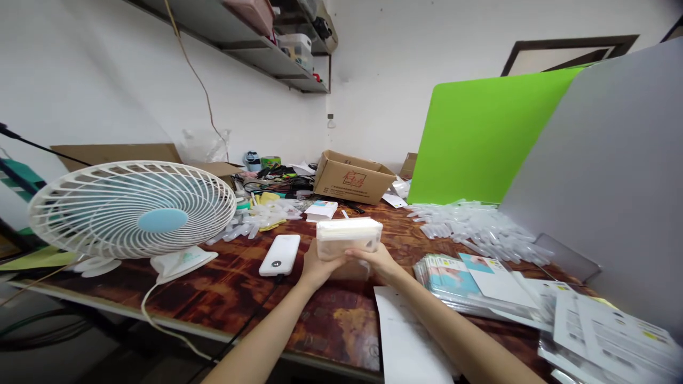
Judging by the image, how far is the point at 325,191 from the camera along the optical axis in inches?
27.86

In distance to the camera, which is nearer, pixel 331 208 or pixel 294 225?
pixel 294 225

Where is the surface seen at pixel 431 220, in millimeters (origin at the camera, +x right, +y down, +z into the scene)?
(348, 132, 635)

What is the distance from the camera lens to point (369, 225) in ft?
1.07

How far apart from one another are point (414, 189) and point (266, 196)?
64.2cm

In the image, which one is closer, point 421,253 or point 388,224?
point 421,253

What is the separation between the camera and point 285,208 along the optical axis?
646 mm

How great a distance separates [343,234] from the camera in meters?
0.31

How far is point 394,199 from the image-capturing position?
791mm

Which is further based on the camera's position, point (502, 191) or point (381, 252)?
point (502, 191)

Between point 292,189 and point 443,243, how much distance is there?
0.70 meters

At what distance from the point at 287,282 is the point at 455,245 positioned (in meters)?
0.49

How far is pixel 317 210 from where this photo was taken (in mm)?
637

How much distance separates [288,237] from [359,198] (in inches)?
15.01

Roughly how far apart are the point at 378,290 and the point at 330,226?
0.654ft

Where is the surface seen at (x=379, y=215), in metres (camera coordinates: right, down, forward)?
(0.161, 0.118, 0.689)

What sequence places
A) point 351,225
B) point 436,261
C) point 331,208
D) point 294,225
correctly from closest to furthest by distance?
point 351,225 → point 436,261 → point 294,225 → point 331,208

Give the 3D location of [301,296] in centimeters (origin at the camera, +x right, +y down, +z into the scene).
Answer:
(-6.6, 23.5, 28.7)

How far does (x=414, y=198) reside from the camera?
779 millimetres

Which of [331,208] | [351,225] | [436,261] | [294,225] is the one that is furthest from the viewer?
[331,208]

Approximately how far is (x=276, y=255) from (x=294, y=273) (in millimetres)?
70

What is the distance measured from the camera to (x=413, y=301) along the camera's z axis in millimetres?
277

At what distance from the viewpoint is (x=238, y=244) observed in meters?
0.48
